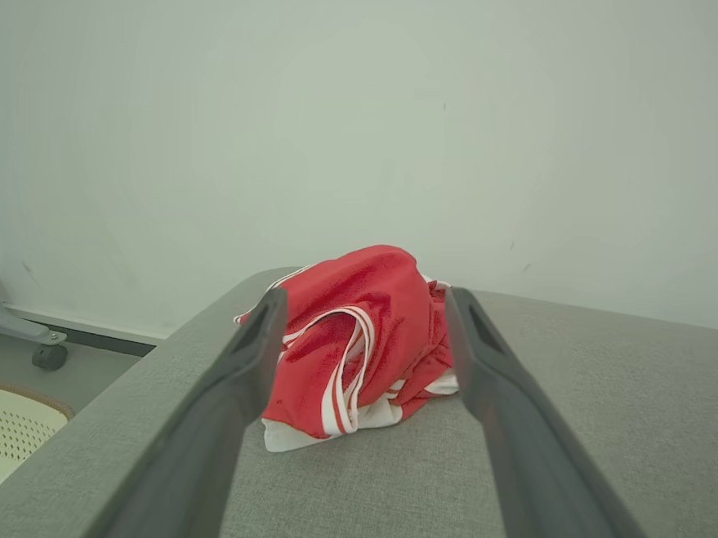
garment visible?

Yes

